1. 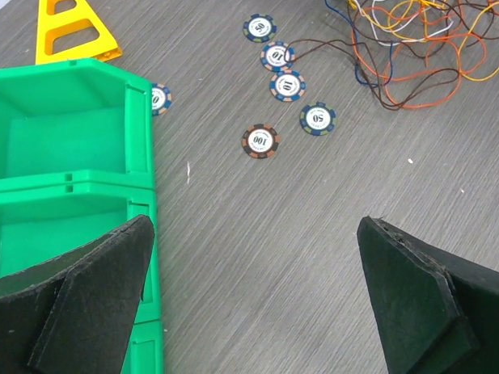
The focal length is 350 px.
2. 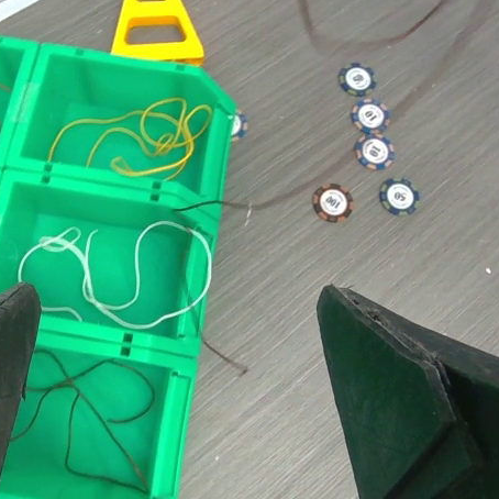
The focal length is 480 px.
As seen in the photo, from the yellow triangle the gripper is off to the right.
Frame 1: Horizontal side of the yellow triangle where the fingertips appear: right
